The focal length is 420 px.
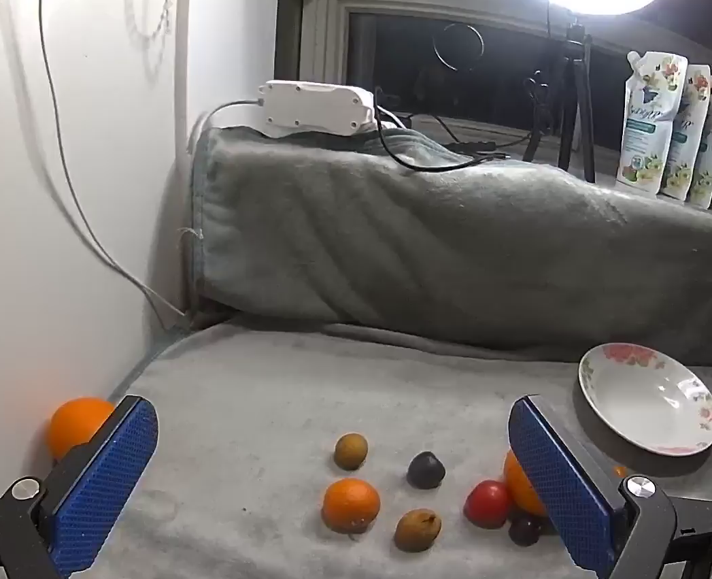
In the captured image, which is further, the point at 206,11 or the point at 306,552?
the point at 206,11

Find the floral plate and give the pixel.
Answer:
[601, 410]

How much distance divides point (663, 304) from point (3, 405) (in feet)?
2.089

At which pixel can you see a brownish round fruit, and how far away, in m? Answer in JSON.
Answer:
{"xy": [349, 451], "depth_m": 0.298}

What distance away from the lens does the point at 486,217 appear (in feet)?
1.243

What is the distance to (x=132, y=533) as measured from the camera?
0.703 ft

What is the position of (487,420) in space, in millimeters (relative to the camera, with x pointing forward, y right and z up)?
(353, 119, -119)

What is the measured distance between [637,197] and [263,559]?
0.480 metres

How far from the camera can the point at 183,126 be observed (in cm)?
40.0

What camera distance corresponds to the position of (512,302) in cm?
41.2

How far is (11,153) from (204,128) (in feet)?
0.826

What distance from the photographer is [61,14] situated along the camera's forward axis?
195 millimetres

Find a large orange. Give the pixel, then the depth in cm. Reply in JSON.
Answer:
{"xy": [77, 424], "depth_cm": 23.5}

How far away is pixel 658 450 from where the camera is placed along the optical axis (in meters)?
0.273

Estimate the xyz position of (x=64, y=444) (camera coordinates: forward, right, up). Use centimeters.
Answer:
(22.8, -20.3, -11.2)

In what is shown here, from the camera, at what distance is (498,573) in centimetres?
21.5

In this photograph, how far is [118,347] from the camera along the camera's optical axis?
0.351 m

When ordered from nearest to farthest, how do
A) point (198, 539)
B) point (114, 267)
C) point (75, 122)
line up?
point (198, 539), point (75, 122), point (114, 267)

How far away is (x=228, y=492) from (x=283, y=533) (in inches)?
2.03

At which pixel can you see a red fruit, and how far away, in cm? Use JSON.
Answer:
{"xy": [487, 503], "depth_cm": 25.1}

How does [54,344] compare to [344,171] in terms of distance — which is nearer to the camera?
[54,344]

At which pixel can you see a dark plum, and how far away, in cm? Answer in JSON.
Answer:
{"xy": [426, 469], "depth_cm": 28.4}
